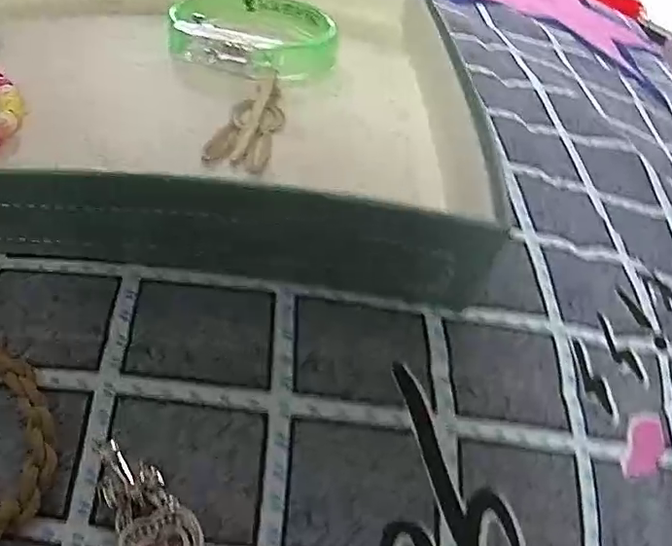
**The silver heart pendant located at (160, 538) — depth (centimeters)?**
11.1cm.

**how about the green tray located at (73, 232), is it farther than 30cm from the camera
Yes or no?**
No.

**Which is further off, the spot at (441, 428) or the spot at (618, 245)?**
The spot at (618, 245).

